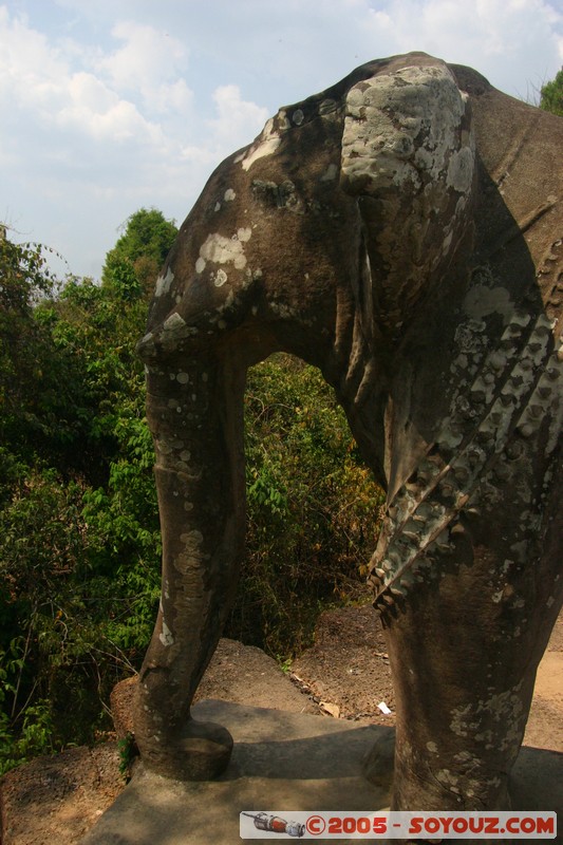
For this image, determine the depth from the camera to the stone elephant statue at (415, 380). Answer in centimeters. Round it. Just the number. 309
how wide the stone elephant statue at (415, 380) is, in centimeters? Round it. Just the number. 103
